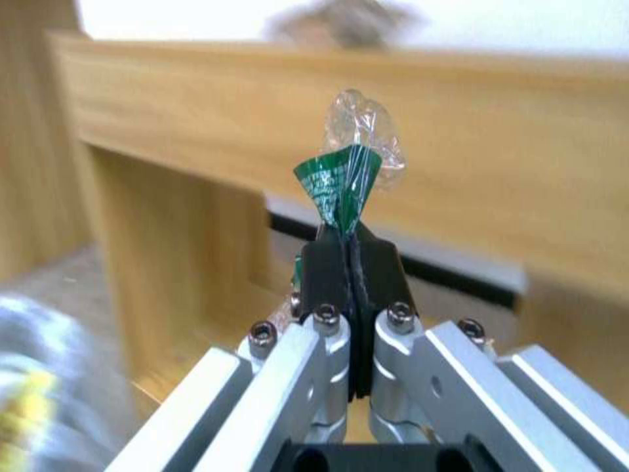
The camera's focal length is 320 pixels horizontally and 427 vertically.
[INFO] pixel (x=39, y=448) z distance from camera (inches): 20.8
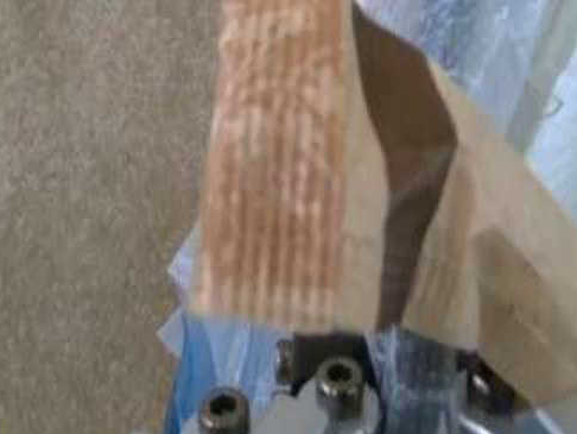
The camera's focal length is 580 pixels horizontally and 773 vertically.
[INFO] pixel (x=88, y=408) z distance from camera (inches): 14.1
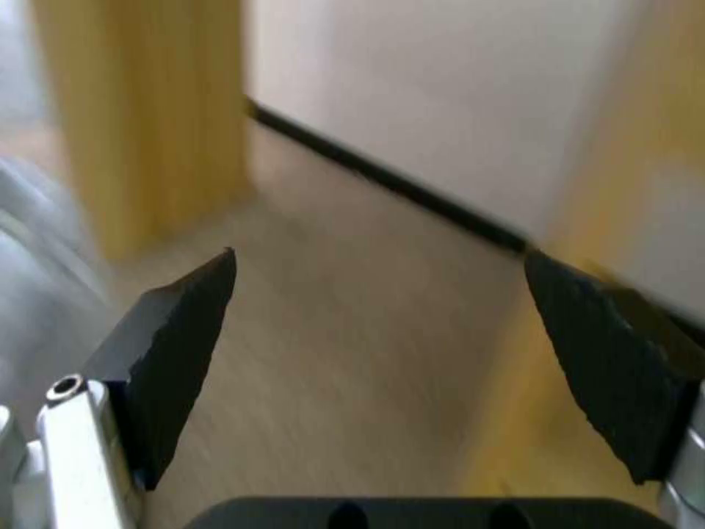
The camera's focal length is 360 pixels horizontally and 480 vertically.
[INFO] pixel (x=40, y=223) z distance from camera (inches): 28.0
